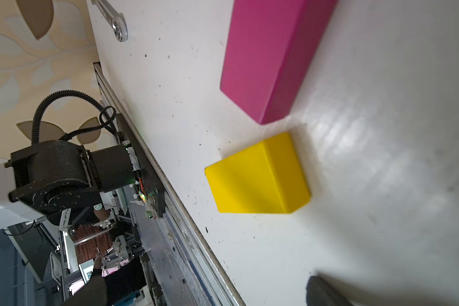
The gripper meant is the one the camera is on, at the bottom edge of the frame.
How close are the fingertips to the pink block at [278, 25], distance-wise, in cm? Digits only. -> 9.9
Left or right of the gripper: the yellow block at [257, 182]? -> right
Please tell me how far I should go up or down in the gripper's frame to center on the yellow block at [257, 182]. (in cm) -> 4.8 up
Distance the end effector must still advance to draw even with the yellow block at [257, 182], in cm? Digits only. -> 1.1
